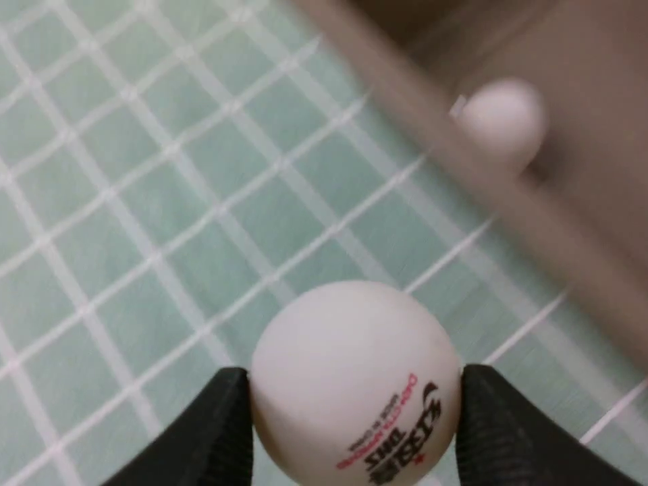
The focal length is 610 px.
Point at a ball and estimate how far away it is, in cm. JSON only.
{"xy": [355, 373], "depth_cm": 10.4}
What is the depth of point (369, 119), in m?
0.291
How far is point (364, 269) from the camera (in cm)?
26.6
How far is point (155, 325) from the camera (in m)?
0.275
